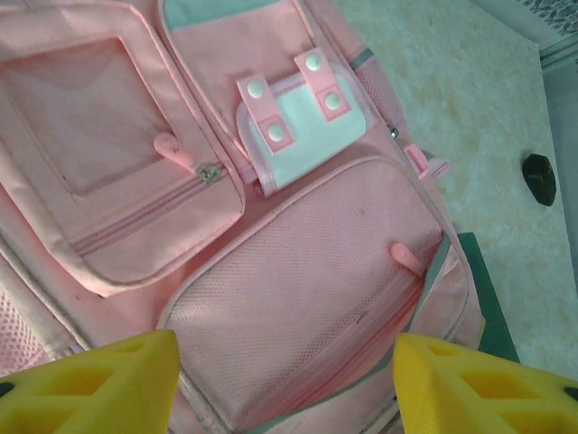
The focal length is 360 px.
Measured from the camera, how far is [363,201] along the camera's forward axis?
284 millimetres

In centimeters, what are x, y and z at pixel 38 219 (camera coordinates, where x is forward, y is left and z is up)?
(17.3, 12.0, 0.0)

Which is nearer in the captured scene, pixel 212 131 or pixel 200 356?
pixel 200 356

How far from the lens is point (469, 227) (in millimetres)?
492

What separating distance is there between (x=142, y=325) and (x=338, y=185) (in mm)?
168

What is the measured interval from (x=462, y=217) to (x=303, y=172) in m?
0.324

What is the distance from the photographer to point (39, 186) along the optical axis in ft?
0.582

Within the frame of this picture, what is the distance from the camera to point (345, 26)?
32.9cm

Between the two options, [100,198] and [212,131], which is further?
[212,131]

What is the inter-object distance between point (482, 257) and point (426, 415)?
49.6 centimetres

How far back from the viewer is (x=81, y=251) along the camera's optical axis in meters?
0.180

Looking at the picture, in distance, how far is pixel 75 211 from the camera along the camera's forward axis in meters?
0.184

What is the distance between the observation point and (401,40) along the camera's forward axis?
18.65 inches

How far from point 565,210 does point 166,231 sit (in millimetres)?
842

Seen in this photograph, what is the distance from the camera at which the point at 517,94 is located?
0.644m

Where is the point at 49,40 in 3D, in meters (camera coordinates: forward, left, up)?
(0.190, 0.127, 0.097)

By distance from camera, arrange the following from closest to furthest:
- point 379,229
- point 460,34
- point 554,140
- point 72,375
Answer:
point 72,375
point 379,229
point 460,34
point 554,140
